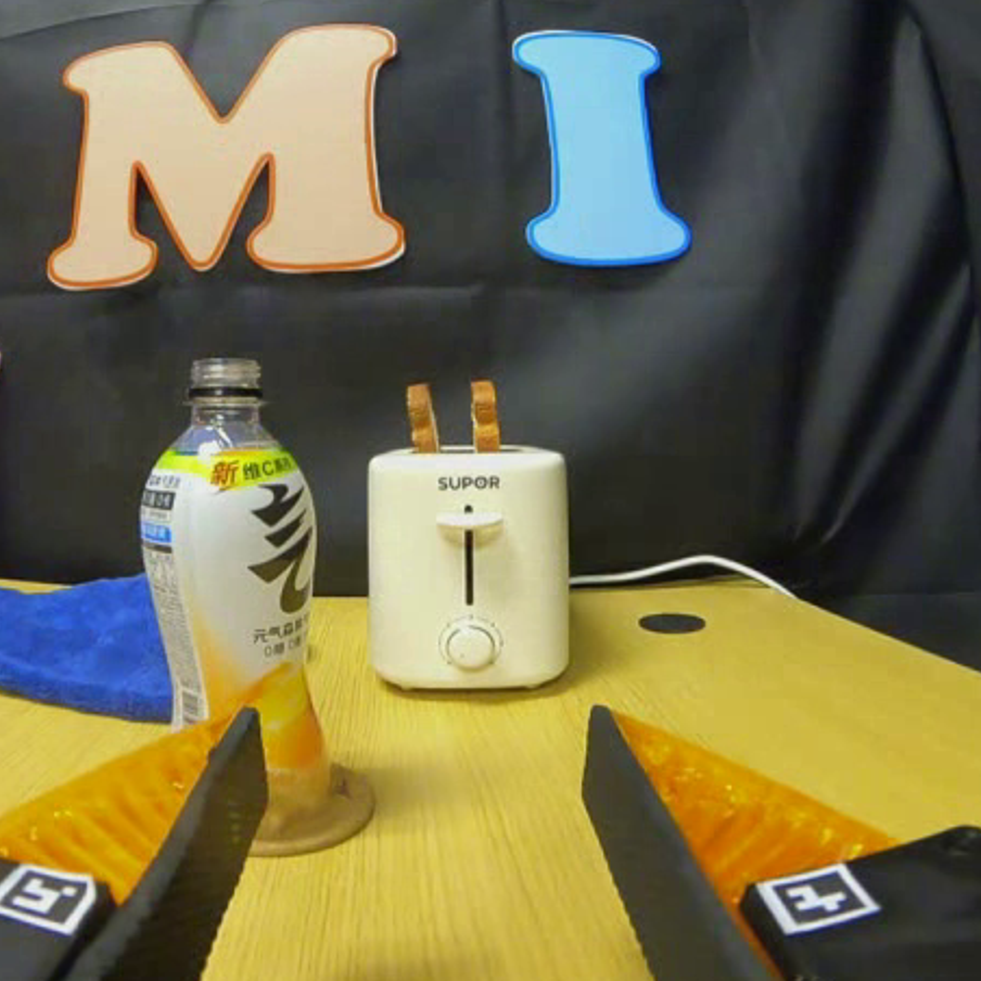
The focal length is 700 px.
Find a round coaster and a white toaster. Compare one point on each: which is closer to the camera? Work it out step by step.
Round coaster: pixel (335, 819), depth ≈ 24.9 cm
White toaster: pixel (469, 508), depth ≈ 39.6 cm
Depths: 24.9 < 39.6
Closer to the camera: round coaster
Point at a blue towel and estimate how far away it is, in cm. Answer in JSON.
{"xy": [64, 645], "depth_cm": 39.3}
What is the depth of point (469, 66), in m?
0.652
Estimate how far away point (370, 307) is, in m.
0.660
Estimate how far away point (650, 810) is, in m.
0.093
